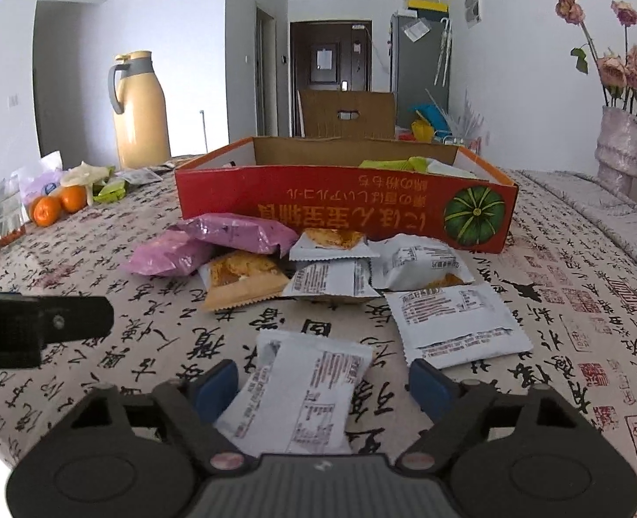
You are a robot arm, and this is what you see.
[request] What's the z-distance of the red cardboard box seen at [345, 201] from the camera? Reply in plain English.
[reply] The camera is separated from the red cardboard box seen at [345, 201] by 28.1 cm.
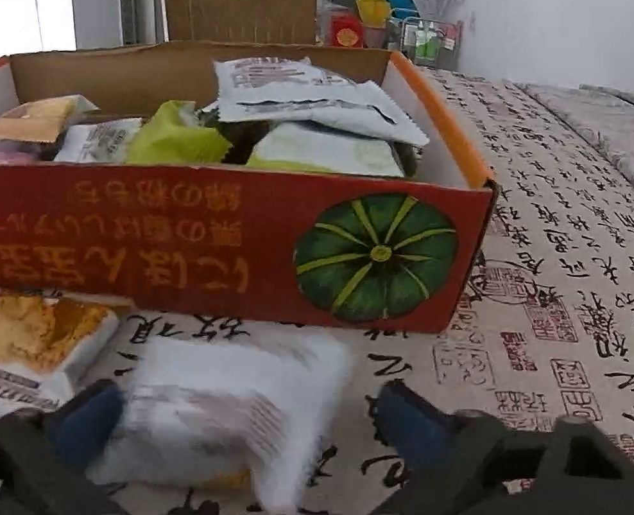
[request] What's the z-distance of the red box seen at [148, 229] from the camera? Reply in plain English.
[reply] The camera is separated from the red box seen at [148, 229] by 16.3 cm.
